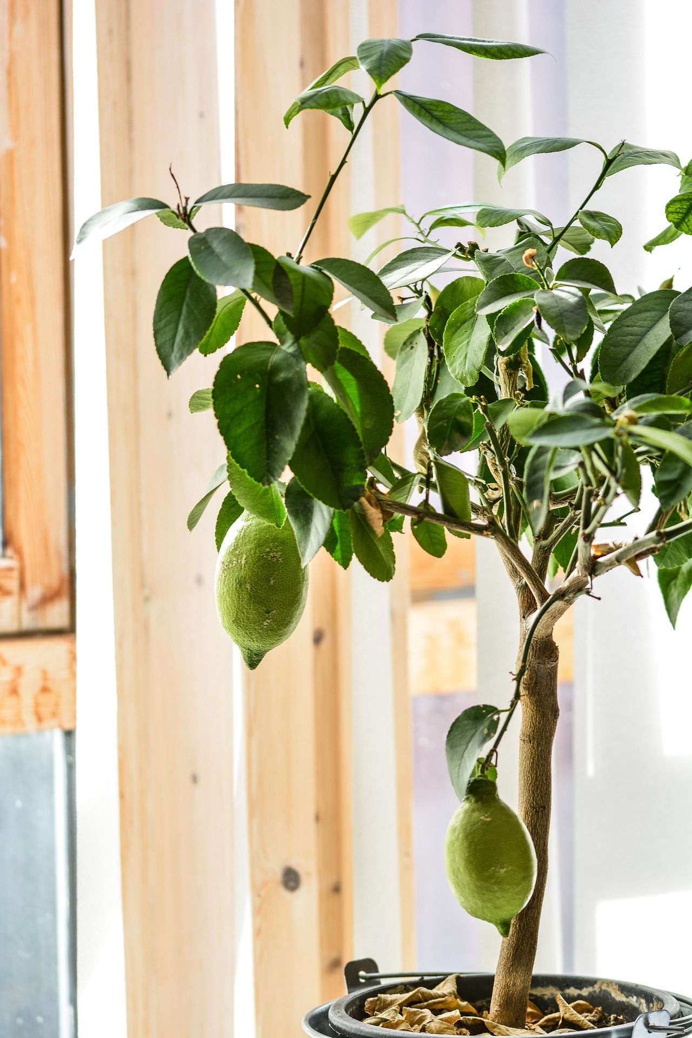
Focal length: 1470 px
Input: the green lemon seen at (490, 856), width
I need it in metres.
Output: My estimate is 0.048 m.
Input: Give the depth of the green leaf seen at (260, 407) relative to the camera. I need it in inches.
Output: I'd say 28.8 in.
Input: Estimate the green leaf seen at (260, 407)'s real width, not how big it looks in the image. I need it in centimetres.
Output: Something like 4.5 cm.
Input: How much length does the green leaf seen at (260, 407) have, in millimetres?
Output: I'd guess 70 mm.
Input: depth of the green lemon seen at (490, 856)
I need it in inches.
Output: Around 31.3 in.
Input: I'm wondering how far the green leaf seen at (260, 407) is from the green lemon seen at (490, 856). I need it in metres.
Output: approx 0.274 m
